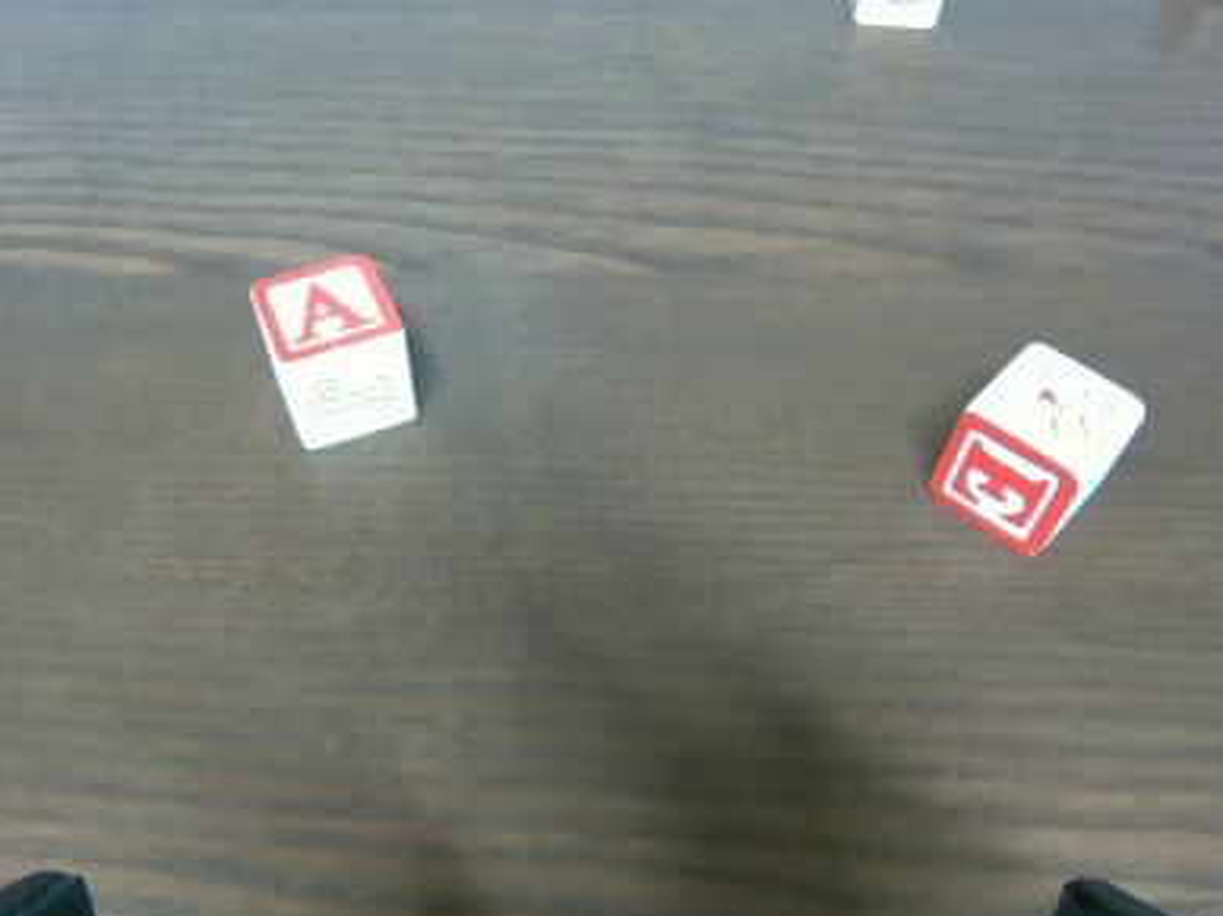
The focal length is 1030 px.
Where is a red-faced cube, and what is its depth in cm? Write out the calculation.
Pixel: (333, 326)
Endpoints: (313, 268), (365, 433)
Span in pixels = sqrt((365 - 313)**2 + (433 - 268)**2) = 173 px
Real span ~ 4.1 cm
Distance = focal length * real span / span in pixels = 1030 * 4.1 / 173 = 24.4 cm
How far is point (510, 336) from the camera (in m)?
0.276
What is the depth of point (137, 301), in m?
0.282
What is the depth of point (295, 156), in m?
0.320
